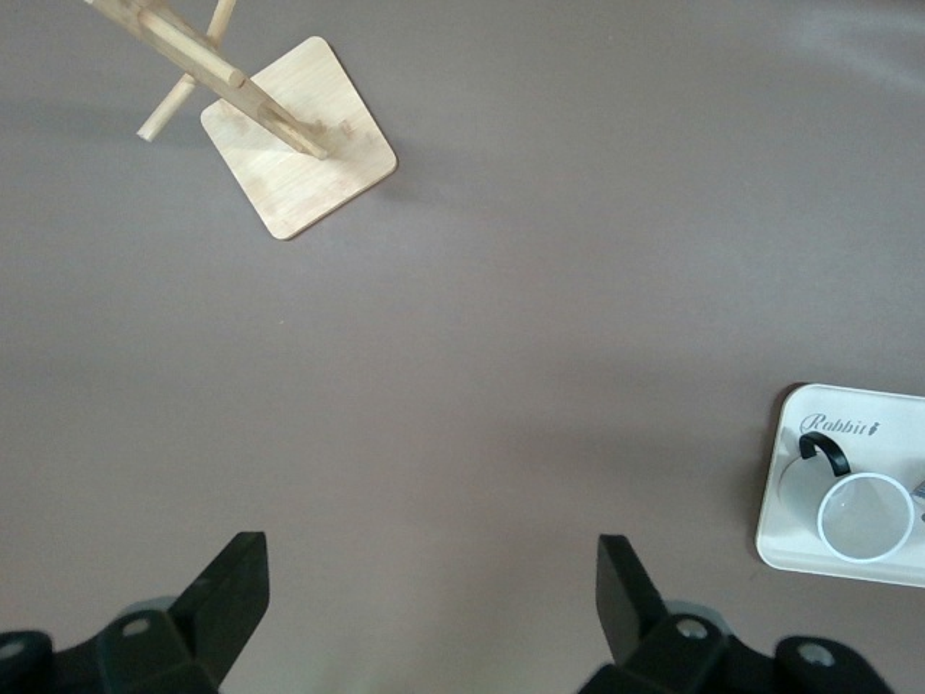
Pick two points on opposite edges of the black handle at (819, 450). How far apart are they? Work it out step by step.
Physical size: about 5.8 cm
Edges: (799, 439), (849, 466)
Size in the image = sqrt((849 - 799)^2 + (466 - 439)^2) = 57 px
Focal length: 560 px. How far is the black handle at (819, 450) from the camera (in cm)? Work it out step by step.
Distance = focal length * physical size / size in the image = 560 * 5.8 / 57 = 57.0 cm
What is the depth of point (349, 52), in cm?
59.4
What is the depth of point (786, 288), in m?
0.61
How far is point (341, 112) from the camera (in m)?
0.59
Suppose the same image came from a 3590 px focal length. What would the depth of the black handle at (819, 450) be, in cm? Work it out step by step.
Distance = focal length * physical size / size in the image = 3590 * 5.8 / 57 = 365.3 cm
